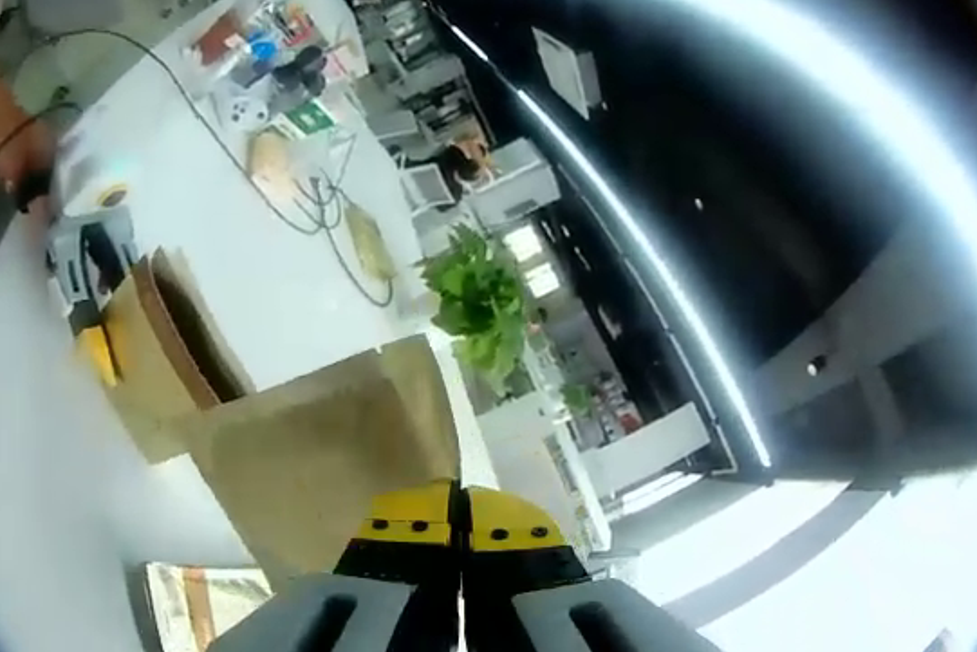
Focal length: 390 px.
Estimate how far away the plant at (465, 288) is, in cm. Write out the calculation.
Physical span ~ 28.7 cm
Opposite edges: (431, 258), (522, 340)
Apparent span = sqrt((522 - 431)**2 + (340 - 258)**2) = 122 px
Depth = focal length * physical span / apparent span = 390 * 28.7 / 122 = 91.7 cm
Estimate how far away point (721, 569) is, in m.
1.863
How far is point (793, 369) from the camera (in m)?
2.433
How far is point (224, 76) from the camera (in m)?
0.515
